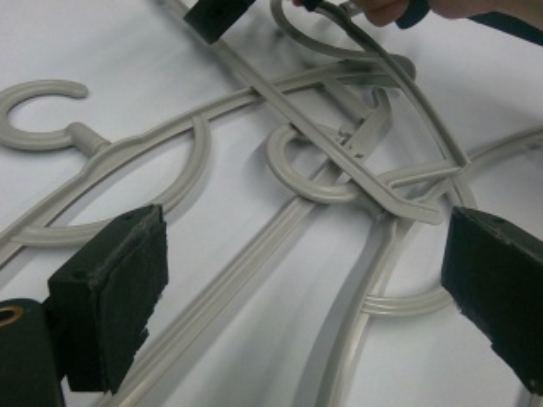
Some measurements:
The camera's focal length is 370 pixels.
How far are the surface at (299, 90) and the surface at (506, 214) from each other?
The distance is about 16.2 cm.
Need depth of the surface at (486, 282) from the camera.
Depth: 8.4 cm.
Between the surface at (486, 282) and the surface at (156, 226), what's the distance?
roughly 7.9 cm
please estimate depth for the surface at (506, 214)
I'd estimate 23.2 cm.
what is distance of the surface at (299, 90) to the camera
27.1 cm or so.
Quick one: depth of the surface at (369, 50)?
Depth: 28.3 cm.
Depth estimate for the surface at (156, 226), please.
It's about 9.2 cm away.
